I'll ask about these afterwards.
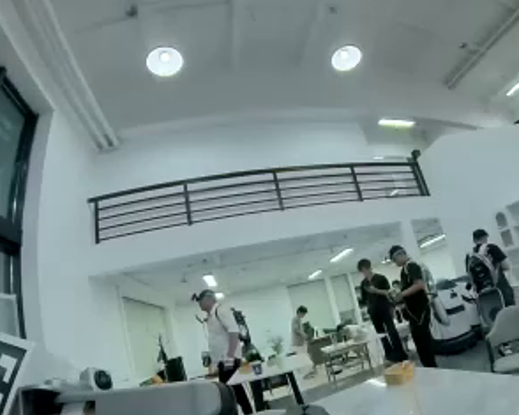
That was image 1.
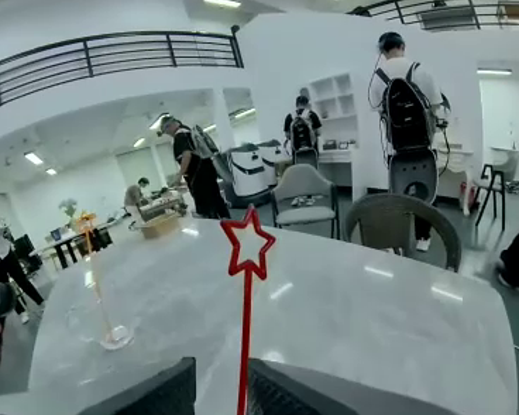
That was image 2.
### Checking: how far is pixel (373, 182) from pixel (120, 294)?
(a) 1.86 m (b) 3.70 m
(b) 3.70 m

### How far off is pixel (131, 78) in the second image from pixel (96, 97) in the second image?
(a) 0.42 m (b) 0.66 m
(b) 0.66 m

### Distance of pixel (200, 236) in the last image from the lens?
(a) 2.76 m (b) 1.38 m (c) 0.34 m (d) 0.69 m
(d) 0.69 m

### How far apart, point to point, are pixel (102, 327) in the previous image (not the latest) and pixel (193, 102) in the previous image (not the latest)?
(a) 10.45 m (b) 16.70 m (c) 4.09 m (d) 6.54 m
(c) 4.09 m

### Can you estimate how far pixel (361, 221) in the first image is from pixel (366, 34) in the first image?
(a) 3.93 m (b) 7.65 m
(a) 3.93 m

